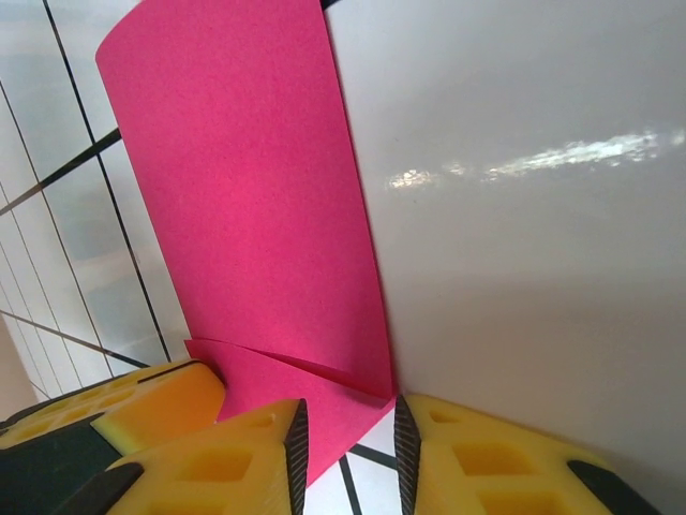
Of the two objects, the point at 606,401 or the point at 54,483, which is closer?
the point at 606,401

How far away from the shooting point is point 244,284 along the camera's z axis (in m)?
0.120

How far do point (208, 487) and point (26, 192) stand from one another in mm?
277

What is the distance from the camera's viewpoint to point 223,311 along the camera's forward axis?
134 mm

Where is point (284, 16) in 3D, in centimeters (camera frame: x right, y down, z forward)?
(-1.1, -4.7, 8.1)

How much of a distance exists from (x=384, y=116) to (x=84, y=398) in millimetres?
137

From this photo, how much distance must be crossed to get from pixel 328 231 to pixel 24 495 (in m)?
0.105

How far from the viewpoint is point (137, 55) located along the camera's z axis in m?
0.120

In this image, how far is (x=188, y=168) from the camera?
4.77 inches

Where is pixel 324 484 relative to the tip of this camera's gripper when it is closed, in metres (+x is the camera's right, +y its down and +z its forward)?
(-0.008, 0.033, 0.035)

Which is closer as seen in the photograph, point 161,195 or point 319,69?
point 319,69

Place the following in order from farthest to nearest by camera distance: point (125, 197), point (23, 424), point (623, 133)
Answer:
point (125, 197) → point (23, 424) → point (623, 133)

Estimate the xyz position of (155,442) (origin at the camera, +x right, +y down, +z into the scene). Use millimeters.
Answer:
(-54, 52, 122)

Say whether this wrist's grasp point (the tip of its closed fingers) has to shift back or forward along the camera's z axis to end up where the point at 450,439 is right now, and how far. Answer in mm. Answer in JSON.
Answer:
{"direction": "back", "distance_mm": 23}

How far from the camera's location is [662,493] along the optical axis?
6.3cm

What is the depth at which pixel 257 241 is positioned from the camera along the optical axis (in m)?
0.110

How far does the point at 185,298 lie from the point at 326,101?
97 millimetres

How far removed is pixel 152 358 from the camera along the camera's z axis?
0.646 ft

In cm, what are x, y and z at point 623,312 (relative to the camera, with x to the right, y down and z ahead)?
(3.9, 0.7, 5.9)

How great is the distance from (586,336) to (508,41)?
0.144 feet

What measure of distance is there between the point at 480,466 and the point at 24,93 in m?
0.246

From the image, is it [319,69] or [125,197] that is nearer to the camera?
[319,69]

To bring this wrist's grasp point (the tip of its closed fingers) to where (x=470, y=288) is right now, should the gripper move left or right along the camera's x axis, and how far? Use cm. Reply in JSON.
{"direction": "right", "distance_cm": 2.0}

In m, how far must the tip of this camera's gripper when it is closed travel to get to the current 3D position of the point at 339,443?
0.025

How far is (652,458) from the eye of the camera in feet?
0.204

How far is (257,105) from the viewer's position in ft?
0.307

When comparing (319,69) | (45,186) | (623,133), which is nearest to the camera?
(623,133)
